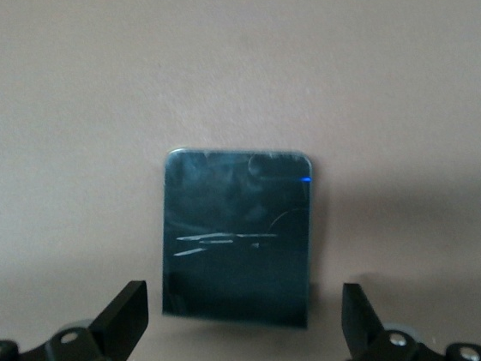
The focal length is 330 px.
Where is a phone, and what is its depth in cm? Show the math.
Location: (236, 239)
Opposite edges: (234, 320), (239, 151)
Span in the image = √((239 - 234)² + (320 - 151)²) = 169 px
Actual span ≈ 8.4 cm
Distance = focal length × actual span / span in the image = 330 × 8.4 / 169 = 16.4 cm
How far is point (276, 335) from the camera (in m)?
0.171
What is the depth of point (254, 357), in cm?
17.4
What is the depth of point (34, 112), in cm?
19.4
